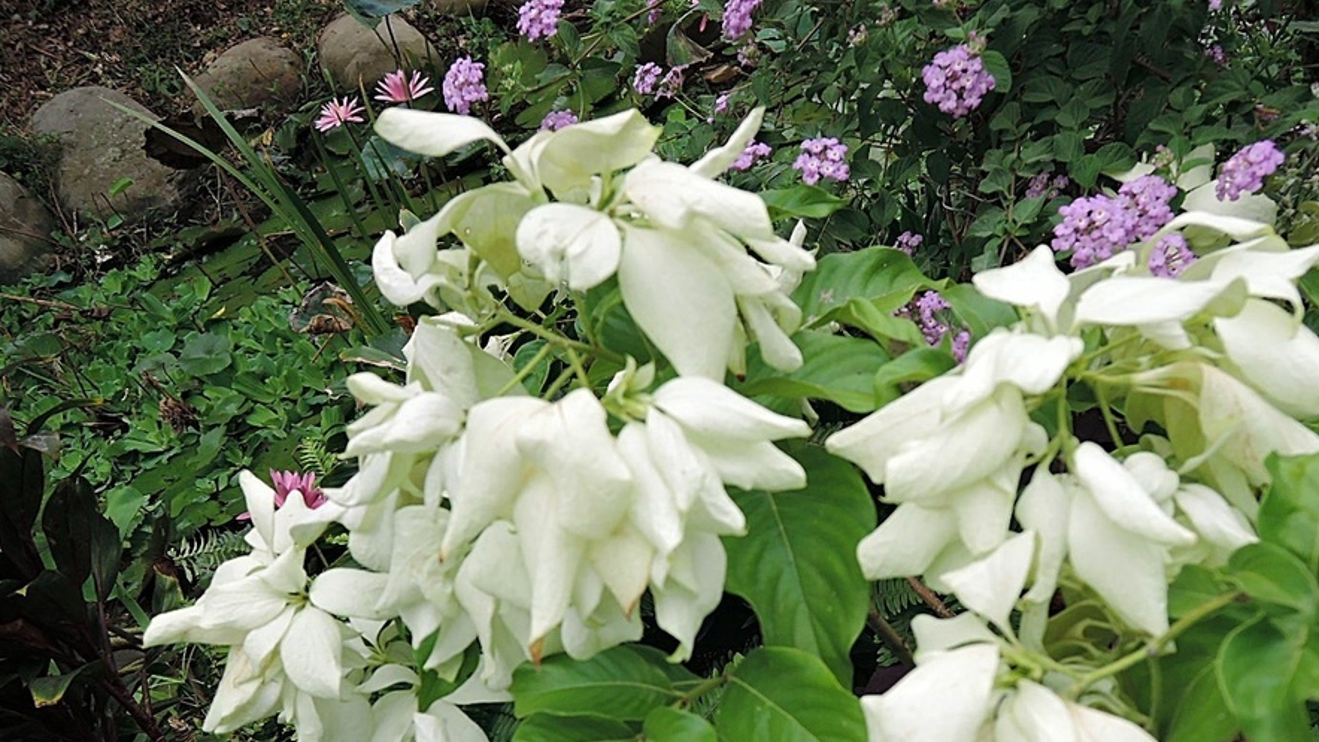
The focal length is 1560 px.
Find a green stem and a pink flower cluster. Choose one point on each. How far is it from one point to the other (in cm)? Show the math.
Green stem: pixel (1158, 641), depth ≈ 58.0 cm
Pink flower cluster: pixel (1112, 220), depth ≈ 84.3 cm
Offset in the image plane ≈ 22.0 cm
Depth offset = 84.3 - 58.0 = 26.3 cm
Distance = √(offset in the image plane² + depth offset²) = √(22.0² + 26.3²) = 34.3 cm
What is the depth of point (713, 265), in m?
0.658
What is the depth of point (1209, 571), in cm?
60.9
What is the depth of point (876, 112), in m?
1.135
